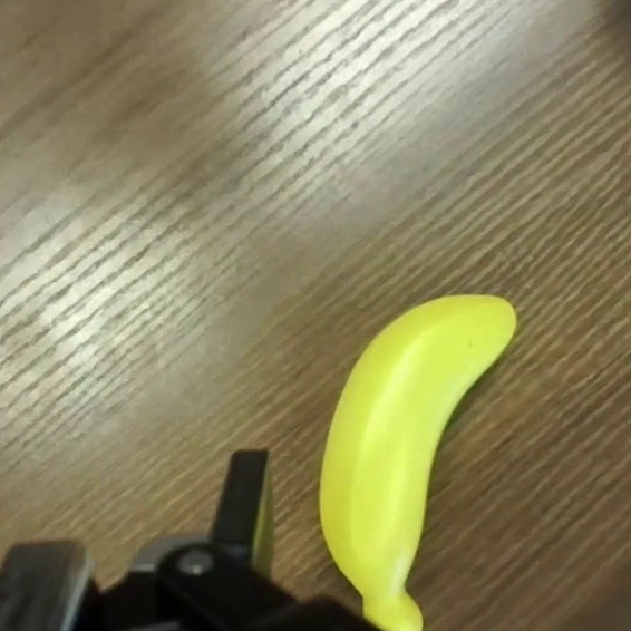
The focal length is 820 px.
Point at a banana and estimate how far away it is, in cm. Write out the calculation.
Position in the image: (380, 456)
Edge pixels: (356, 591), (448, 295)
Span in the image = sqrt((448 - 356)^2 + (591 - 295)^2) = 310 px
Actual span: about 8.6 cm
Distance from the camera = focal length * actual span / span in the image = 820 * 8.6 / 310 = 22.7 cm
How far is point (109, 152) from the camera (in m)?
0.24
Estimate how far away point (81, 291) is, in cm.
24.0
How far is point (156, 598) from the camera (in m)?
0.11
